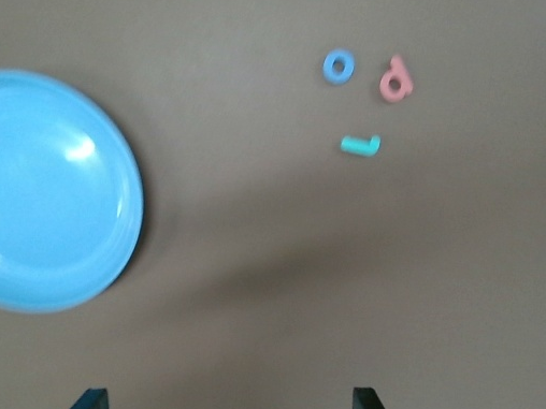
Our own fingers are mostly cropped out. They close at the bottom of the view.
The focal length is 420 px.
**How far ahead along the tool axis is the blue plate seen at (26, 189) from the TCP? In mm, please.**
204

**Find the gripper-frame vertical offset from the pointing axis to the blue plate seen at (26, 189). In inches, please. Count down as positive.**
-3.5

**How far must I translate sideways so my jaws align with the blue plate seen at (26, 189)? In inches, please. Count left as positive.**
7.6

